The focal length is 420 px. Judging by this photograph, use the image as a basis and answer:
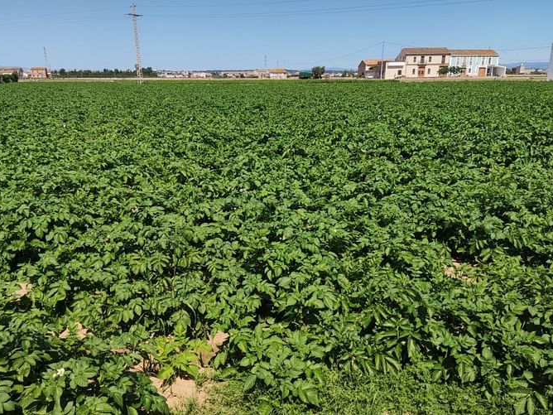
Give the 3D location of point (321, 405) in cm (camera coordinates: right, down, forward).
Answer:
(34, 152, 322)

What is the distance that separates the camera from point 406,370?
3514mm

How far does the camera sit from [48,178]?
6.79 meters

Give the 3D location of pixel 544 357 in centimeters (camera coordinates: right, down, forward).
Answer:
(200, 112, 320)

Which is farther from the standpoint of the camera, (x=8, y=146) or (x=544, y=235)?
(x=8, y=146)

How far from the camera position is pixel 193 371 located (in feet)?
11.3

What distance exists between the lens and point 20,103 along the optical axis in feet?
77.9

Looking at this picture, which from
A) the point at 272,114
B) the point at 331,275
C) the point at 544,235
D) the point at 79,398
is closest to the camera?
the point at 79,398

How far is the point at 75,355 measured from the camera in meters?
3.17

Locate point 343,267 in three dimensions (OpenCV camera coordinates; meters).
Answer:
(0.66, 0.59, 4.17)

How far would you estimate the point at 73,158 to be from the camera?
8.72m

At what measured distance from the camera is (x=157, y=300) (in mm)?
3825

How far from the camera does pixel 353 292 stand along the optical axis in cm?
386

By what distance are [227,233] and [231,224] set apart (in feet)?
0.70

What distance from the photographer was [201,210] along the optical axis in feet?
18.0

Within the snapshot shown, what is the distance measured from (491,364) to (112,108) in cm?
2222

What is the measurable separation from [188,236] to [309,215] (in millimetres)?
1536

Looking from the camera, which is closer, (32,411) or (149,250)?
(32,411)

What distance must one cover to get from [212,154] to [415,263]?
6.24 m

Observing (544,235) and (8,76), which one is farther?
(8,76)

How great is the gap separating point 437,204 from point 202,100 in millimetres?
22457

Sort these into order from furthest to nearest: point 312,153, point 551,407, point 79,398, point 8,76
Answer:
point 8,76
point 312,153
point 551,407
point 79,398

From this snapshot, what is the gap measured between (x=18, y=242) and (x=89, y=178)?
2.40 meters
